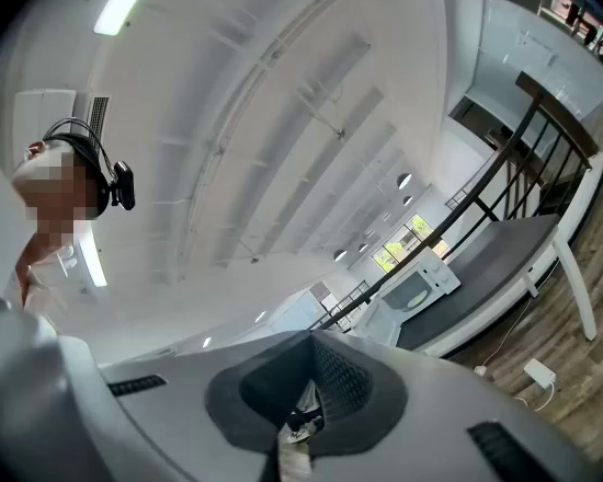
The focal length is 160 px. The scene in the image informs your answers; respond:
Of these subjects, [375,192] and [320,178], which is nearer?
[320,178]

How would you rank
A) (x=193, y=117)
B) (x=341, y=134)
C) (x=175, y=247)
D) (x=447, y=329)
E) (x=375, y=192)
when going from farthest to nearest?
(x=375, y=192) > (x=175, y=247) > (x=341, y=134) > (x=193, y=117) > (x=447, y=329)

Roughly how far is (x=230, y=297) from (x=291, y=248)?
112.91 inches

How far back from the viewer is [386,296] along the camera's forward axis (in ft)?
3.187

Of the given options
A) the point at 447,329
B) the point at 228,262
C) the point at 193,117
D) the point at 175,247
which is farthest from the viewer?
the point at 228,262

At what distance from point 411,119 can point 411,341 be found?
16.362 ft

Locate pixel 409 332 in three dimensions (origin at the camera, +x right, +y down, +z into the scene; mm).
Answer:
(589, 498, 728)

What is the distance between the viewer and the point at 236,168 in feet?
8.990

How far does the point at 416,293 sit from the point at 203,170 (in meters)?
2.808

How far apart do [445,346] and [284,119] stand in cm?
340.4

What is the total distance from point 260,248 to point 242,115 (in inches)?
154.62

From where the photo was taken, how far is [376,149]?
4548 mm

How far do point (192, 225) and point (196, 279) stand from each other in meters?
1.991

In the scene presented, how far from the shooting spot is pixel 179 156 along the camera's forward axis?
187.4 cm

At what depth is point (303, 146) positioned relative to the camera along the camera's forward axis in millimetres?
3229

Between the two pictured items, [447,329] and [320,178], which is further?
[320,178]

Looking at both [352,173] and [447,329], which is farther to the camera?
[352,173]

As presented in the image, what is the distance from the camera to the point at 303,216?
5244mm

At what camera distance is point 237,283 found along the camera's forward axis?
4.528 meters

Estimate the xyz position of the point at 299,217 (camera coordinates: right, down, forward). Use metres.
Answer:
(-0.055, -0.738, 5.179)

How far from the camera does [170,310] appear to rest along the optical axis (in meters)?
3.055

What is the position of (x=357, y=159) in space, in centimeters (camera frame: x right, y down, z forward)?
(162.0, -241.2, 447.5)

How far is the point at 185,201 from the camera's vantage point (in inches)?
92.09
